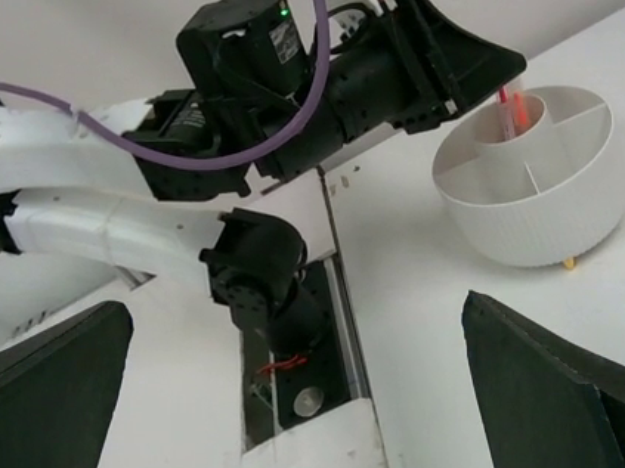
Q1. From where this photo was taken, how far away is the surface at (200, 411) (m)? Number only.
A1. 0.592

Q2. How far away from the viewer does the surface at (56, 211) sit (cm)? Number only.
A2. 51.0

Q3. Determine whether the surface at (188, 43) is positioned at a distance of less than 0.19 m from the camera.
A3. no

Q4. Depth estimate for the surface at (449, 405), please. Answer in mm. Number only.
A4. 448

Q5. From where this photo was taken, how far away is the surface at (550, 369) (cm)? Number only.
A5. 9.4

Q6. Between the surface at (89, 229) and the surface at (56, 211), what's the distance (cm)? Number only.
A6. 3.4

